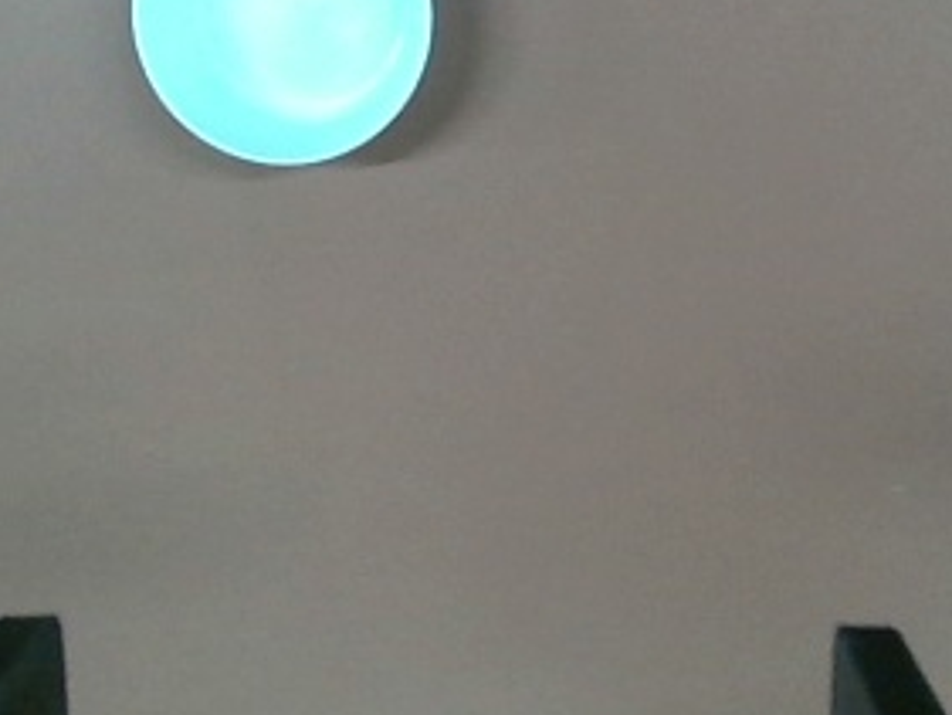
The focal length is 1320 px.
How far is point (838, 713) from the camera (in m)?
0.143
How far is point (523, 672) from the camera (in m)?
0.609
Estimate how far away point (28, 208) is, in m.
0.584
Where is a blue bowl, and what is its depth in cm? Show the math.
Position in the image: (286, 15)
Opposite edges: (133, 15), (431, 15)
Span in the image = 431 - 133 = 298 px
True span ≈ 12.1 cm
Depth = focal length · true span / span in the image = 1320 · 12.1 / 298 = 53.6 cm
